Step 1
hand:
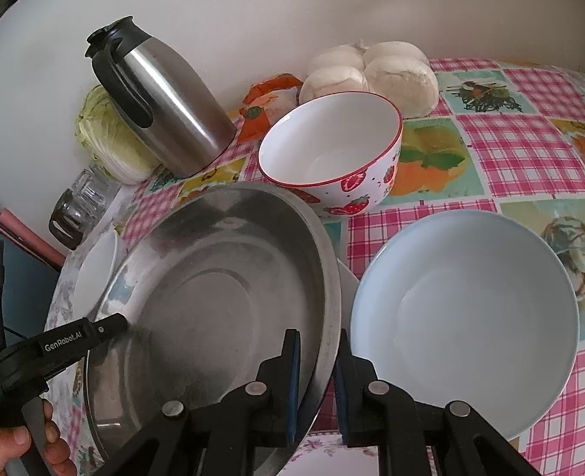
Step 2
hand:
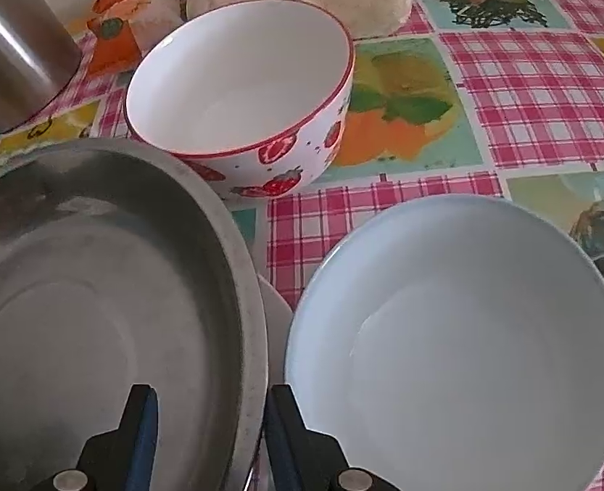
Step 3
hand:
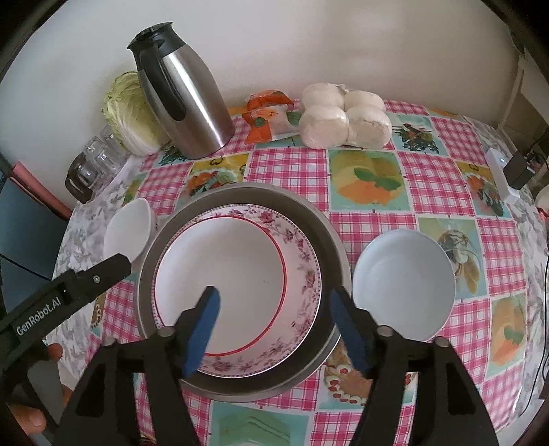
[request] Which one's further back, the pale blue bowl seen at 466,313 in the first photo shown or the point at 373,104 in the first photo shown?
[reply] point at 373,104 in the first photo shown
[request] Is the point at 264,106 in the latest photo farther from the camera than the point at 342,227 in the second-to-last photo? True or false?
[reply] True.
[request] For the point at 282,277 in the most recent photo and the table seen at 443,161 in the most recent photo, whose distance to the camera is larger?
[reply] table seen at 443,161 in the most recent photo
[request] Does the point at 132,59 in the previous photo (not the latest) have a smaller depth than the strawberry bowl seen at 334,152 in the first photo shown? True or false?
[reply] False.
